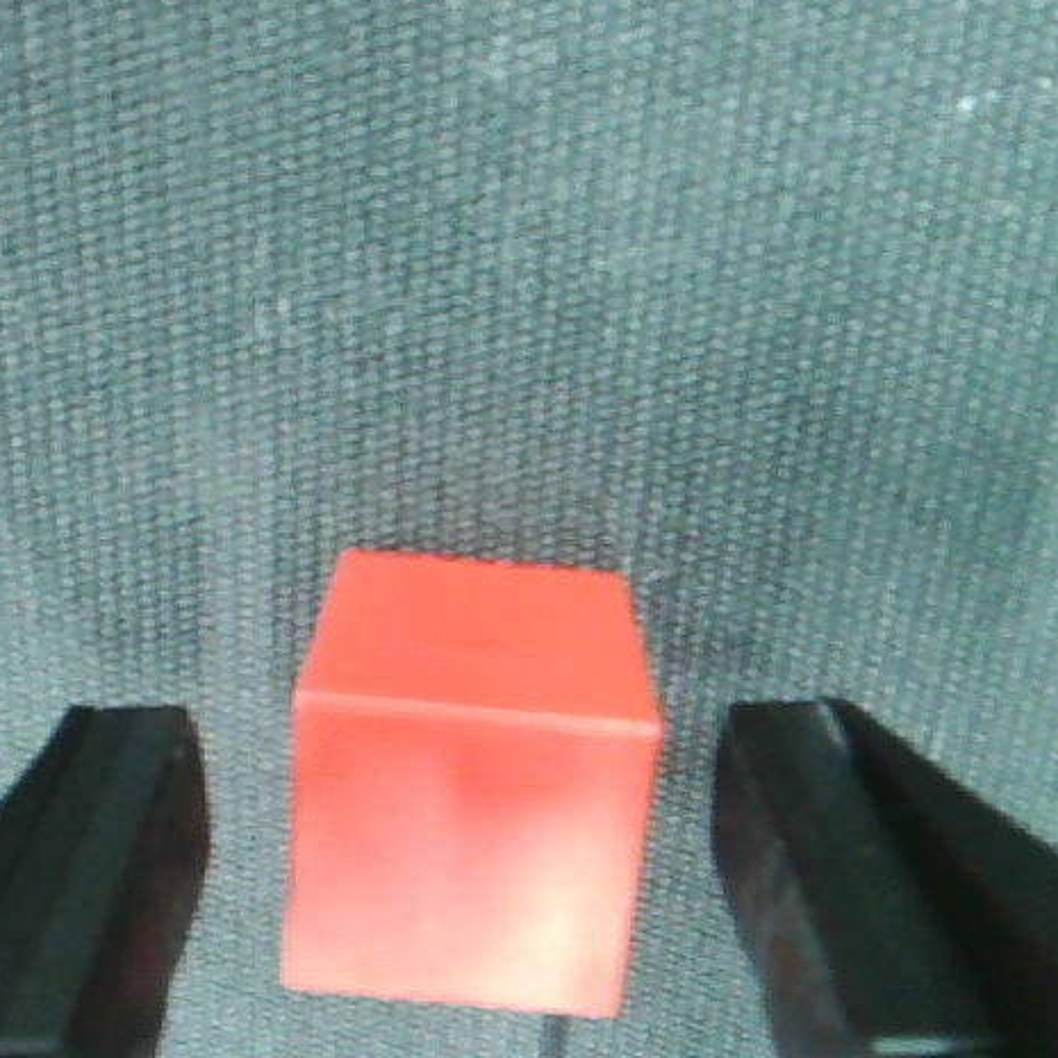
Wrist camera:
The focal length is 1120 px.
- gripper aperture needed for the block? Use a full sentence.
- The block is approximately 3.3 centimetres in width.
- Let me know the depth of the block. Use a full sentence.
- The range from the camera to the block is 10.2 centimetres.
